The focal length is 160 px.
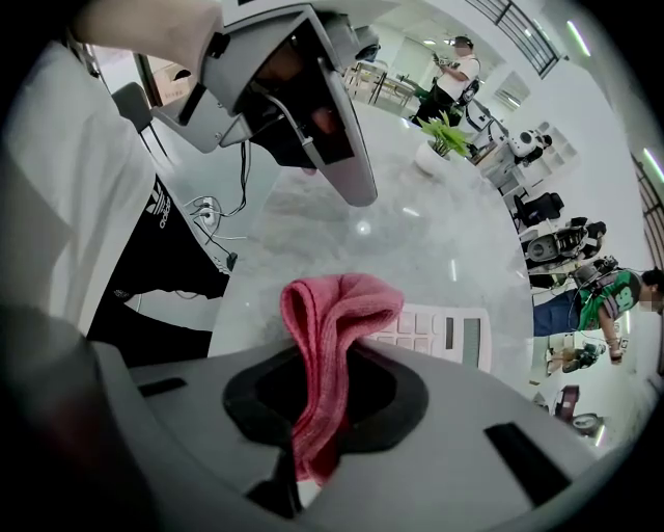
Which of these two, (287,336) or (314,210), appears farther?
(314,210)

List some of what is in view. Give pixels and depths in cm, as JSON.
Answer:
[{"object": "pink cloth", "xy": [337, 312], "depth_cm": 8.5}]

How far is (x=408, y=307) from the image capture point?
0.127 meters

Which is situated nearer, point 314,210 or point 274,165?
point 314,210

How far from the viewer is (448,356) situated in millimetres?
111

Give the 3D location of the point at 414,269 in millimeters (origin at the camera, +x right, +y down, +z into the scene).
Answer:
(94, 13, 163)

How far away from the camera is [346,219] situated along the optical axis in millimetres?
163

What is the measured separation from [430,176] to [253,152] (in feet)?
4.441

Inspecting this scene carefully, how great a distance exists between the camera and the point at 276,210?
5.88 inches

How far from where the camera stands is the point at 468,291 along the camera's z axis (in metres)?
0.176

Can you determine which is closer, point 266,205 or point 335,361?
point 335,361

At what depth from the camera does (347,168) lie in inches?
3.44

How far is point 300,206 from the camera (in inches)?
6.17

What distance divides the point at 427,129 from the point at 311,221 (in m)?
0.255

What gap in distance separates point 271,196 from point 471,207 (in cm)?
37.1

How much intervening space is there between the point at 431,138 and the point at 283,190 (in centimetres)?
43.9

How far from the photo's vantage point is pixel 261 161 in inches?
41.27

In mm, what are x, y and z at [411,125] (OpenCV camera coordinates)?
(220, -362, 320)
